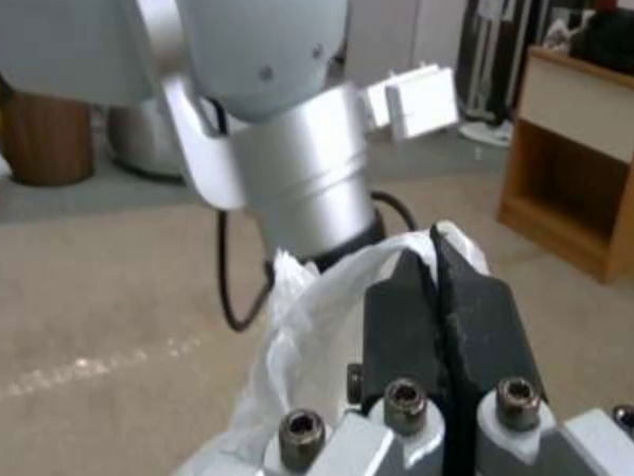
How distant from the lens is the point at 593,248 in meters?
1.437

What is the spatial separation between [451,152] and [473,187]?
37.2cm

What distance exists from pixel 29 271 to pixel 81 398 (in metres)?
0.419

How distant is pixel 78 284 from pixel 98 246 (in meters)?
0.162

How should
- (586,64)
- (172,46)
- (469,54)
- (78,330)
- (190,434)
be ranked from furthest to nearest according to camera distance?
(469,54) → (586,64) → (78,330) → (190,434) → (172,46)

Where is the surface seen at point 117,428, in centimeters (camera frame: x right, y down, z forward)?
(-31.4, 22.9, 85.4)

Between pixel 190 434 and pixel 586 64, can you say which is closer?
pixel 190 434

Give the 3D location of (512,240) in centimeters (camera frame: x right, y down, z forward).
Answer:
(63.6, 0.5, 160.9)

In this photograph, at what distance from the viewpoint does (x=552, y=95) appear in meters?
1.509

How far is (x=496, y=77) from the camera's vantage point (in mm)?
2694

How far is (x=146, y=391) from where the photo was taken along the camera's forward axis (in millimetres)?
929

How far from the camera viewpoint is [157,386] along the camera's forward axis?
942mm

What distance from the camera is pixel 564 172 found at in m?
1.681

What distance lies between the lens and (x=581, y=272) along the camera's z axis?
4.830 feet

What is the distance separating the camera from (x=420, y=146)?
2.273 m

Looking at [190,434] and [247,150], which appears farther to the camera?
[190,434]

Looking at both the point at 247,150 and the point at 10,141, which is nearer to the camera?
the point at 247,150

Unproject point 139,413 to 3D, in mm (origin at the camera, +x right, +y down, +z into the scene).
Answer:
(-291, 221, 887)

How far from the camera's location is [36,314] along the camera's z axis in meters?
1.091

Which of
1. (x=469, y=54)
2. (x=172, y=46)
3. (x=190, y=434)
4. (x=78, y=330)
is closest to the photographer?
(x=172, y=46)

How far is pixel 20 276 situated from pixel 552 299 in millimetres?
1289

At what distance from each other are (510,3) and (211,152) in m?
2.712

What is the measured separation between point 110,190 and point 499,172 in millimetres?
1481
